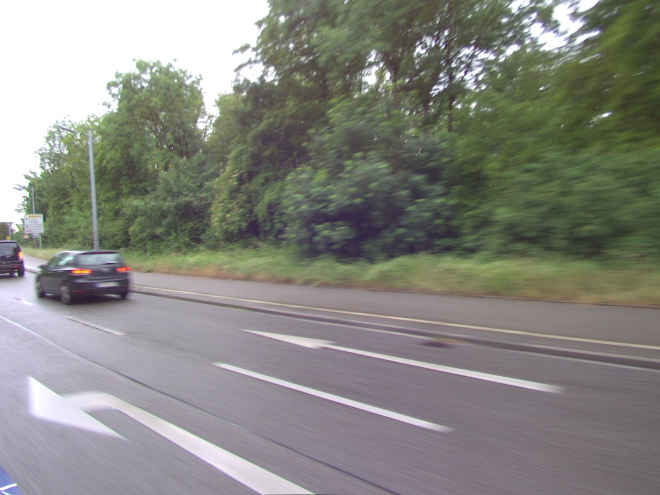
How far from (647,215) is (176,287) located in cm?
1312

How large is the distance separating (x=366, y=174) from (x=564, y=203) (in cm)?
487

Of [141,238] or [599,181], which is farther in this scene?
[141,238]

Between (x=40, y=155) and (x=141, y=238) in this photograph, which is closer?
(x=141, y=238)

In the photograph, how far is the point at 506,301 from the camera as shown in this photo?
8.91 metres

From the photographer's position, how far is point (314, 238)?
13936 mm

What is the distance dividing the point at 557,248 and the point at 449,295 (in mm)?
2780

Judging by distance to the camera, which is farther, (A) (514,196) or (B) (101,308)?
(A) (514,196)

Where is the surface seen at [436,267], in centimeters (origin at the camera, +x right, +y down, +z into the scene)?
(272, 49, 1082)

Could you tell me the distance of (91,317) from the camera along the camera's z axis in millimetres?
9216

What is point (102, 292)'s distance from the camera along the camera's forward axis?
32.7 ft

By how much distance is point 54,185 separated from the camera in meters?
50.3

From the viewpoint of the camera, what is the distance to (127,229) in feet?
92.3

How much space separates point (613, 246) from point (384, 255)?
18.1 ft

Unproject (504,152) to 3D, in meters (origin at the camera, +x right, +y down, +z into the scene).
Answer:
(5.19, -2.76, 12.68)

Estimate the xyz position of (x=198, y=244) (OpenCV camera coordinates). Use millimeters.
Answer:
(-7835, -162, 24045)

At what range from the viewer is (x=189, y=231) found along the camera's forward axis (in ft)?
75.3

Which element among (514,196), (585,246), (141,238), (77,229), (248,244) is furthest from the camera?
(77,229)

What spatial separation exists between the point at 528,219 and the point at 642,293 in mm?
2923

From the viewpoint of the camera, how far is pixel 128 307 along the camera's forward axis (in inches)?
418

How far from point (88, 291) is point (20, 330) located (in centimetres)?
216

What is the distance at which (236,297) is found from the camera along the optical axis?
37.0ft

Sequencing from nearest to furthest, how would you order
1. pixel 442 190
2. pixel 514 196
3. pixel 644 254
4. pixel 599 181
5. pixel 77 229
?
1. pixel 644 254
2. pixel 599 181
3. pixel 514 196
4. pixel 442 190
5. pixel 77 229
